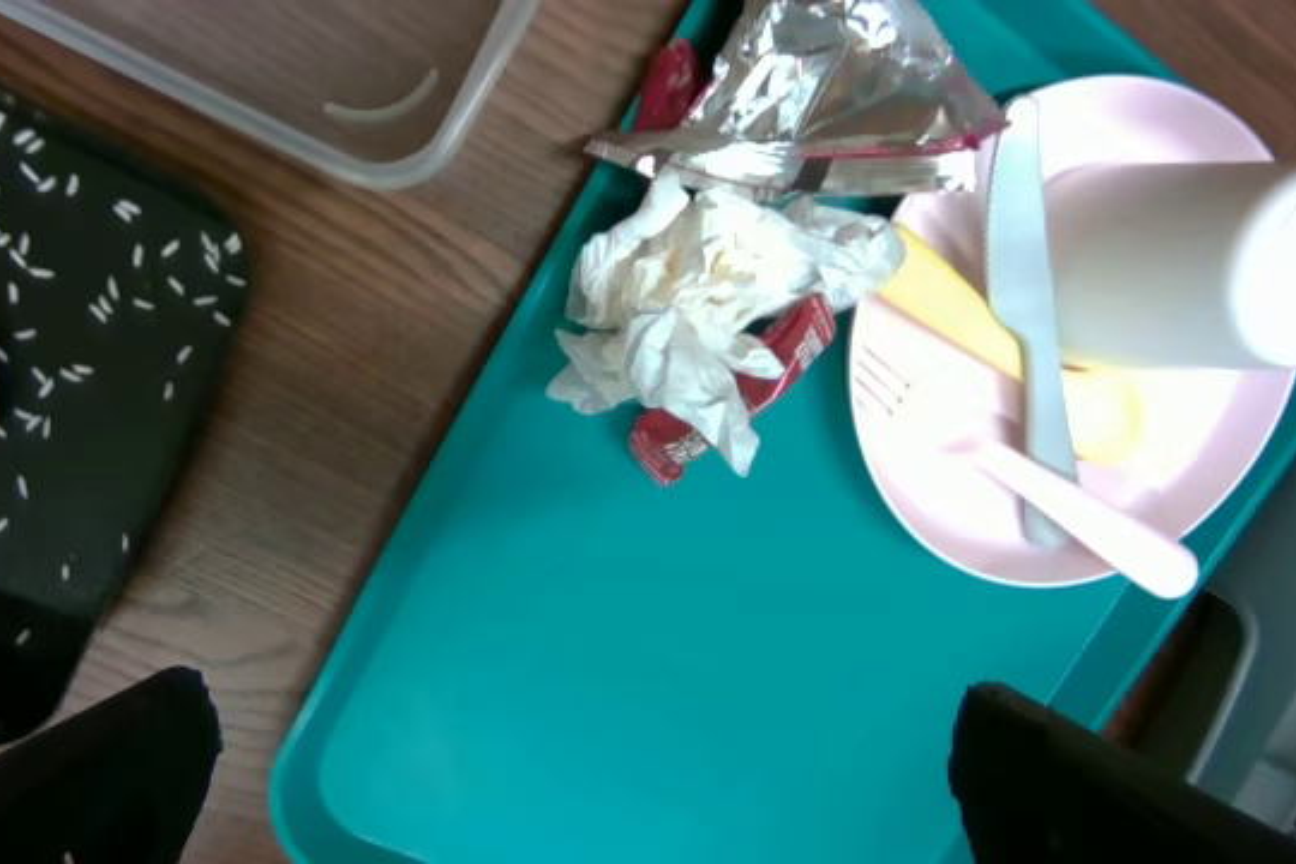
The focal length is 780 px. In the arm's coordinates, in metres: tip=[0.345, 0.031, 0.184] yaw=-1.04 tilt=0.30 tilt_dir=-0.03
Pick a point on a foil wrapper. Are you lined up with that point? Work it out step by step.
Foil wrapper: pixel (841, 109)
Where the gripper would land: (496, 422)
Error right in the picture ~ 0.104 m
Error up in the picture ~ 0.102 m
Picture right, in the arm's axes = (cos(yaw), sin(yaw)) = (cos(-1.04), sin(-1.04)) = (0.506, -0.862)
Picture up, in the arm's axes = (-sin(yaw), cos(yaw)) = (0.862, 0.506)
Move = error right * picture right + error up * picture up = 0.104 * (0.506, -0.862) + 0.102 * (0.862, 0.506) = (0.141, -0.038) m
Goal = tip + move = (0.345, 0.031) + (0.141, -0.038) = (0.486, -0.007) m
Length of the move = sqrt(0.141**2 + (-0.038)**2) = 0.146 m
Lined up (within 0.02 m)? 0.146 >= 0.02, so no
